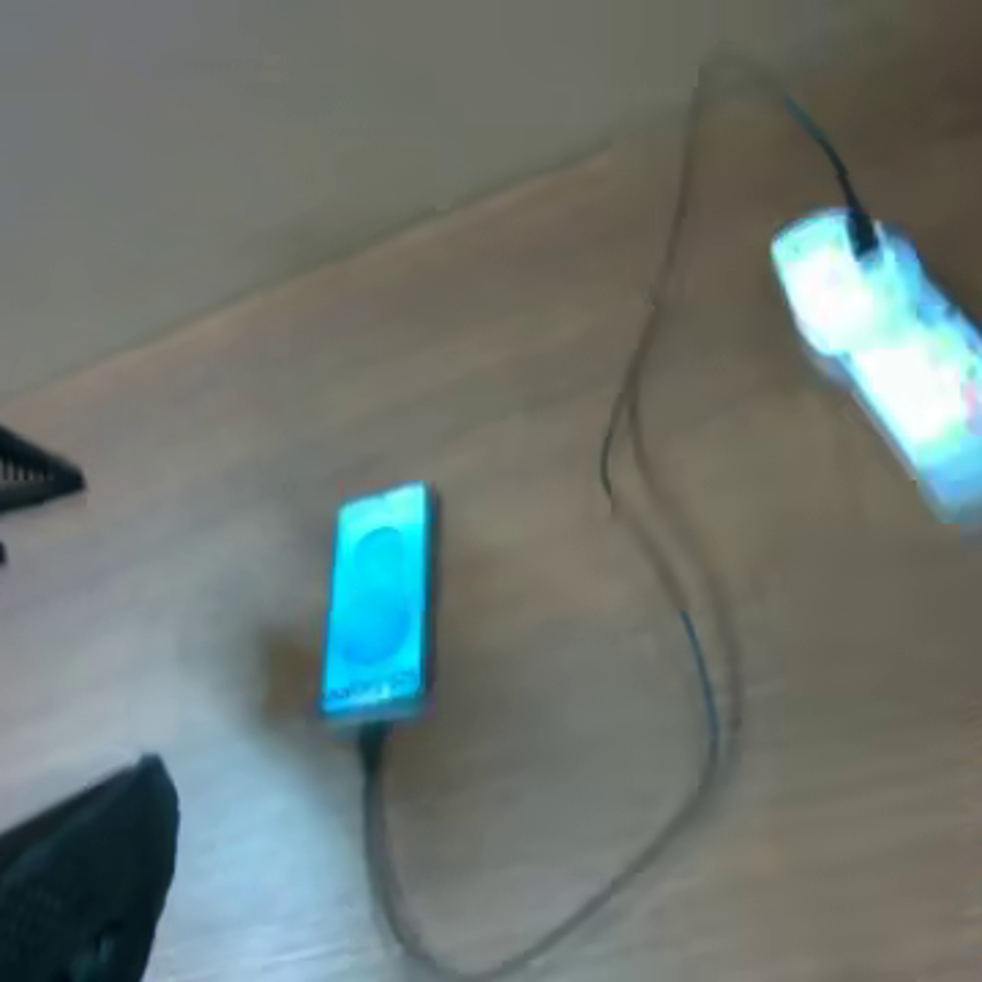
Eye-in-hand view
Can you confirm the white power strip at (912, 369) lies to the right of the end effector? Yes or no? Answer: Yes.
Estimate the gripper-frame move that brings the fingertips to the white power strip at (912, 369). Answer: Right: 6.5 in, down: 2.7 in, forward: 15.4 in.
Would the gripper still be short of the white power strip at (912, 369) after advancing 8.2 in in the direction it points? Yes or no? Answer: Yes.
